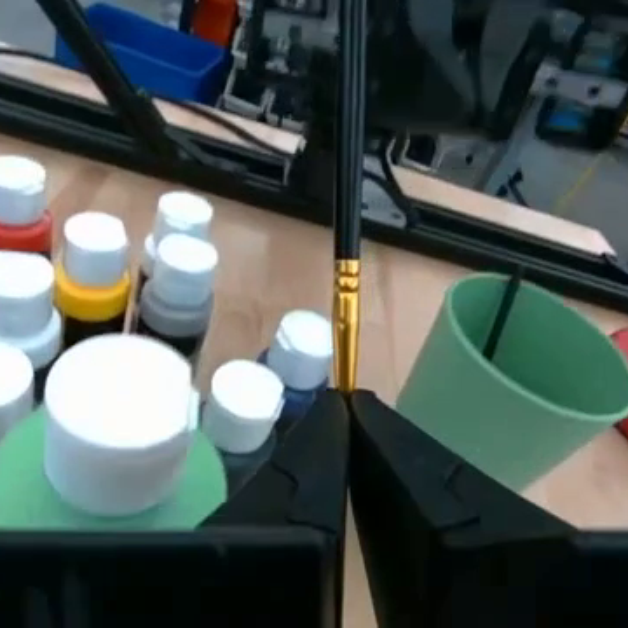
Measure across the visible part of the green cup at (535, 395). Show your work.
Physical size: about 7.2 cm
Edge pixels: (432, 324), (593, 435)
Apparent size = sqrt((593 - 432)^2 + (435 - 324)^2) = 196 px
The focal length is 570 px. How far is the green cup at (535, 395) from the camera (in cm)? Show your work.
Distance = focal length * physical size / apparent size = 570 * 7.2 / 196 = 20.9 cm
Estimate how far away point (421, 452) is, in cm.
7.7
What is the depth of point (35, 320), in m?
0.205
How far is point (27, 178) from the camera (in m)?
0.251
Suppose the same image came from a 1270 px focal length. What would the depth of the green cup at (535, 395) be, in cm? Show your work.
Distance = focal length * physical size / apparent size = 1270 * 7.2 / 196 = 46.7 cm
